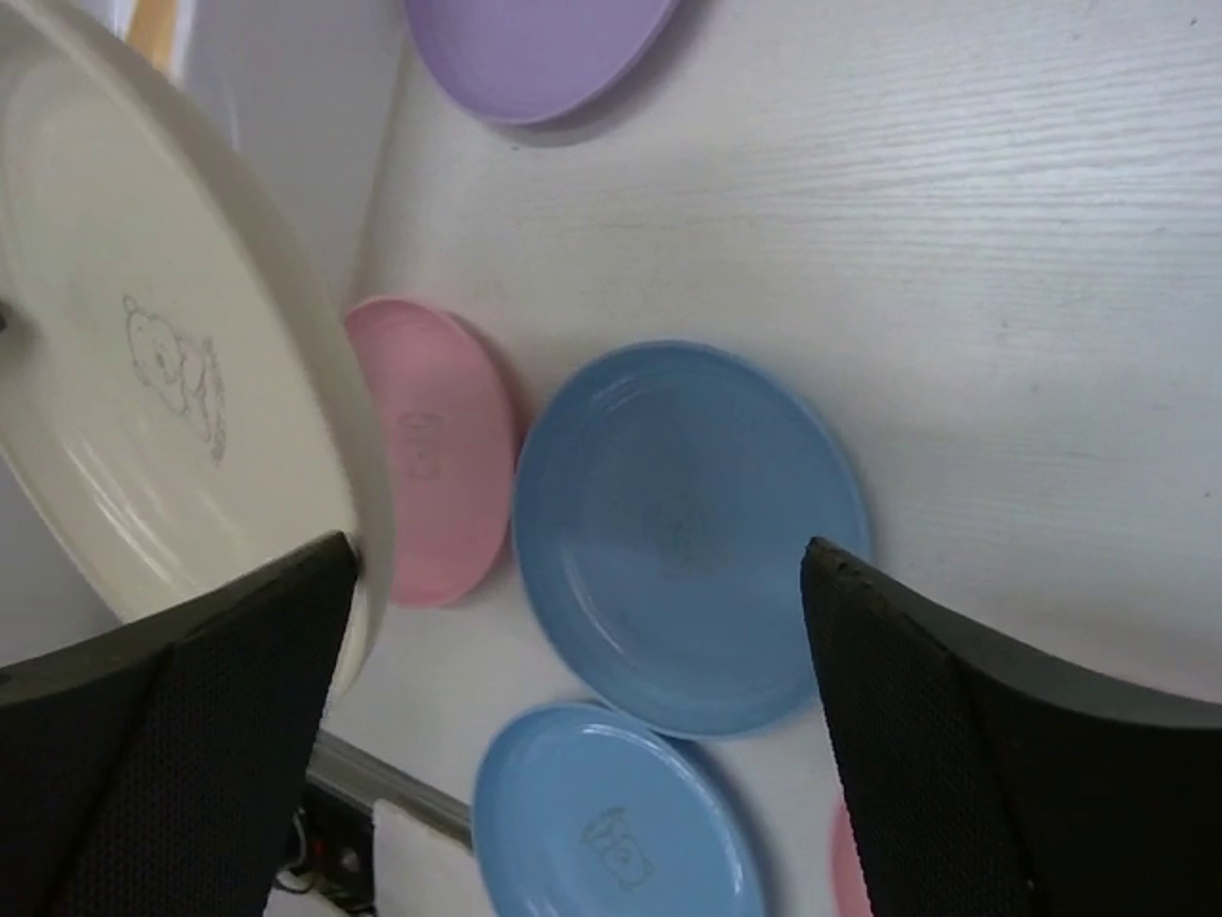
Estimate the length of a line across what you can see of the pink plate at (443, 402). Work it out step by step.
Physical size ≈ 18.1 cm
Edge pixels: (419, 307), (467, 593)
Apparent size = √((467 - 419)² + (593 - 307)²) = 290 px
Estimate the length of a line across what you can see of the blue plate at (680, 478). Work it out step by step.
Physical size ≈ 19.3 cm
Edge pixels: (618, 707), (750, 367)
Apparent size = √((750 - 618)² + (707 - 367)²) = 365 px
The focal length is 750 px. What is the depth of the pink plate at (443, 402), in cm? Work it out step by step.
Depth = focal length × physical size / apparent size = 750 × 18.1 / 290 = 46.8 cm
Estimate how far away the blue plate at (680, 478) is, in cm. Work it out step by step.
Depth = focal length × physical size / apparent size = 750 × 19.3 / 365 = 39.7 cm
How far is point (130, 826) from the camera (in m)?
0.08
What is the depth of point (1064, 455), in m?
0.29
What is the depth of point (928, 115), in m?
0.30
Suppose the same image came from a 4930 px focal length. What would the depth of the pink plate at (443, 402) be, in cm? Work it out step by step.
Depth = focal length × physical size / apparent size = 4930 × 18.1 / 290 = 307.7 cm
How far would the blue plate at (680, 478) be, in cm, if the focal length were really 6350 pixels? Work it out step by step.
Depth = focal length × physical size / apparent size = 6350 × 19.3 / 365 = 335.8 cm
